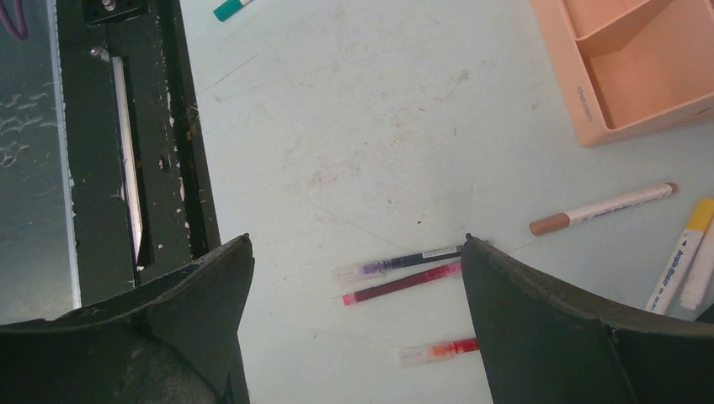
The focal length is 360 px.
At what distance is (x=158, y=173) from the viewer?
1.204 ft

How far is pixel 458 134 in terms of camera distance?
1.116ft

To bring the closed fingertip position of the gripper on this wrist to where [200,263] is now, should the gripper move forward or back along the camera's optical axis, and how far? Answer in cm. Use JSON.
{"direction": "back", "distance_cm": 3.9}

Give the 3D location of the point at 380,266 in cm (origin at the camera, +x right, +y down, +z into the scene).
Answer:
(1.9, 5.8, 32.6)

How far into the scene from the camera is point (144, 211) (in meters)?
0.362

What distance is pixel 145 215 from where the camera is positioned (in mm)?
361

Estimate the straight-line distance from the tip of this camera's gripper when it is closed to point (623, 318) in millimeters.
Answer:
96

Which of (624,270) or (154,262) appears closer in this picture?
(624,270)

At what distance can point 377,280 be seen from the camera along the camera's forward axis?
32.7 cm

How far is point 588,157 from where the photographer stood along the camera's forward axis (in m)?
0.323

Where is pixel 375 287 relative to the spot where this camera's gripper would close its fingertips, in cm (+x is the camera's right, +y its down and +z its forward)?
(1.5, 5.9, 17.4)

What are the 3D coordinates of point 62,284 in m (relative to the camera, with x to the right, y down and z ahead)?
(-0.296, 0.082, 0.357)

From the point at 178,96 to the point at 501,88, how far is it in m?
0.328

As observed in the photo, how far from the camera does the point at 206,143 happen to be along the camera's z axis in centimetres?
36.8

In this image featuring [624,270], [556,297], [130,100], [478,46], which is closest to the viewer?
[556,297]

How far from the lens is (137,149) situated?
14.74 inches

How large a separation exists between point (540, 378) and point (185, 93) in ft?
1.336

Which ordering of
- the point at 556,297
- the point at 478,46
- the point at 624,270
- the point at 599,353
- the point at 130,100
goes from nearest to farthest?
1. the point at 599,353
2. the point at 556,297
3. the point at 624,270
4. the point at 478,46
5. the point at 130,100

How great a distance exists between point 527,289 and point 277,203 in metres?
0.287

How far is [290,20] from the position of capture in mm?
379

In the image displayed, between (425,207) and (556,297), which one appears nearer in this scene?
(556,297)

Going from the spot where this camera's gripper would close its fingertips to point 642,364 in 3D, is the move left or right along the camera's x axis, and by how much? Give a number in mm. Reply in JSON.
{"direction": "right", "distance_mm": 45}

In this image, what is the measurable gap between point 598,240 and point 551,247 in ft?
0.132

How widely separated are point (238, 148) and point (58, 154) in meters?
0.199

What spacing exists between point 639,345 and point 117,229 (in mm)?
416

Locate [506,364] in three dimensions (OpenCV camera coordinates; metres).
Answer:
(0.042, 0.047, 0.104)
